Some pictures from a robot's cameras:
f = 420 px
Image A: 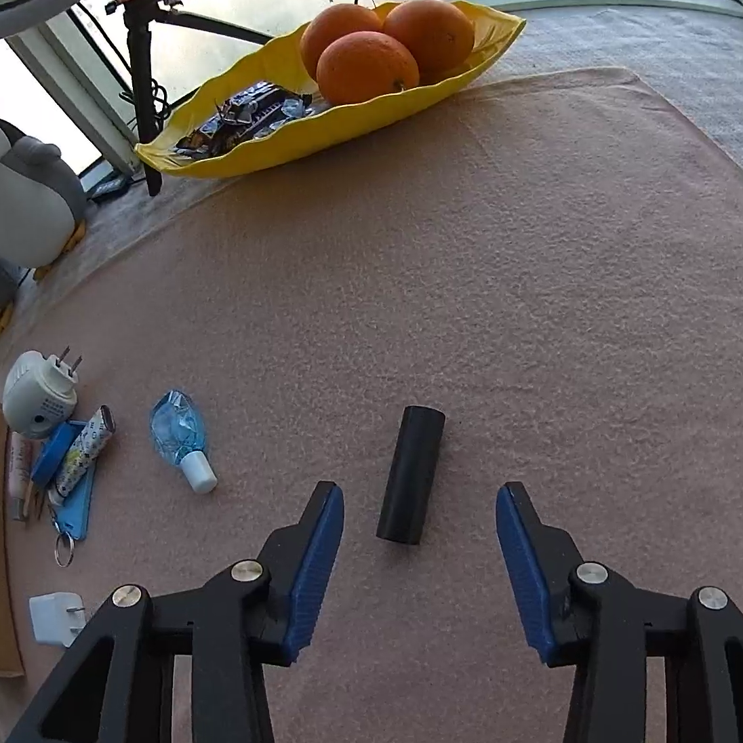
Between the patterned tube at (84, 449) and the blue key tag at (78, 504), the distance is 40 mm.
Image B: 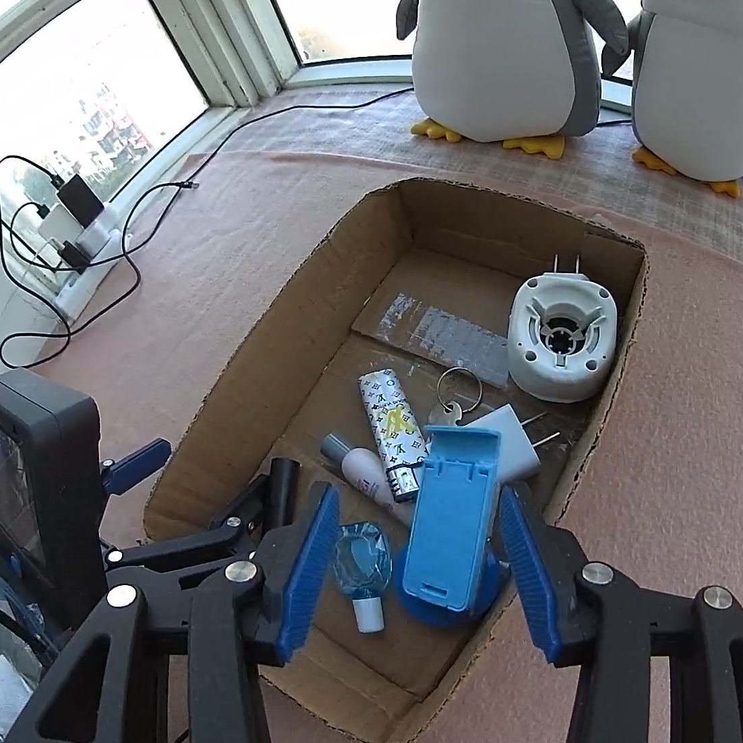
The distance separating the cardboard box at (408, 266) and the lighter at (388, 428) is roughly 124 mm.
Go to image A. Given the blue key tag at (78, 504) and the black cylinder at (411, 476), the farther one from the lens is the blue key tag.
